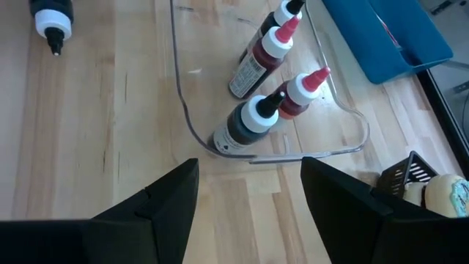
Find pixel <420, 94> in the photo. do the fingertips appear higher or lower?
Lower.
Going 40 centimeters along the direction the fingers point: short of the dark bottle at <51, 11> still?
No.
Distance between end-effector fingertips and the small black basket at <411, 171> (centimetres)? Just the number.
30.5
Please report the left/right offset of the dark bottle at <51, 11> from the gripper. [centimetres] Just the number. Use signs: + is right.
-18.5
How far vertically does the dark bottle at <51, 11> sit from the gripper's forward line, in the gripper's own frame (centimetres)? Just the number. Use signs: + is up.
8.3
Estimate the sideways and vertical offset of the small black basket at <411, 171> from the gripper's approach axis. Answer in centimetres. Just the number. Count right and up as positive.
[22.5, -10.5]
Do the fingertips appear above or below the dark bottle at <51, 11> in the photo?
Below.
